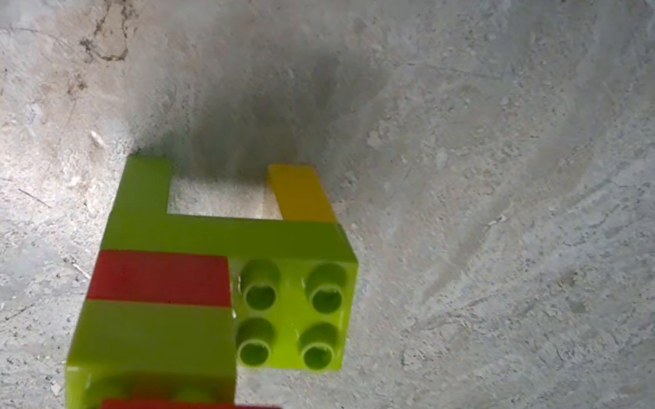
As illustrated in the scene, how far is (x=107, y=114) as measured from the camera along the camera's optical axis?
169mm

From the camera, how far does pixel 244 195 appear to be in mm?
193

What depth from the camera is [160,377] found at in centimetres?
9.7

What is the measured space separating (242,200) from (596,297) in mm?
141

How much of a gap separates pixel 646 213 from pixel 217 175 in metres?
0.15

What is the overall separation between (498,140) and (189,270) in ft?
0.41

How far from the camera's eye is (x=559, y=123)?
8.32 inches

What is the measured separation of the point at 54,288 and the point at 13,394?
5.3cm

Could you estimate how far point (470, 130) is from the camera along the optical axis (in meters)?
0.20

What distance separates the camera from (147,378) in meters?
0.10

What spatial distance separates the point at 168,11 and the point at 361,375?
0.507ft

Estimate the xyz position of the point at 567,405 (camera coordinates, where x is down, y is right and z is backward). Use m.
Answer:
(0.076, 0.092, -0.270)

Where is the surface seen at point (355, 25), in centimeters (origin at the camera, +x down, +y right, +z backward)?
(-5.2, 0.7, -17.8)

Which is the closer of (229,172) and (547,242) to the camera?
(229,172)

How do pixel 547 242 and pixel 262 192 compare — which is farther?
pixel 547 242

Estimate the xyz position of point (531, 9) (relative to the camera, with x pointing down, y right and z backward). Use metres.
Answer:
(-0.056, 0.059, -0.191)

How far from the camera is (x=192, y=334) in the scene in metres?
0.11

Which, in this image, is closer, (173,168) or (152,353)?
(152,353)

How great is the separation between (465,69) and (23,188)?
15.0cm

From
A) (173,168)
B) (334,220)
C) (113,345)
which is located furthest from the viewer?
(173,168)

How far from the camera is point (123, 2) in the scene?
156mm

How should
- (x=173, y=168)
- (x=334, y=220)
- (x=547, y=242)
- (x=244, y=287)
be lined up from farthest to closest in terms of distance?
(x=547, y=242), (x=173, y=168), (x=334, y=220), (x=244, y=287)

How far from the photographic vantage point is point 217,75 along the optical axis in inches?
6.82
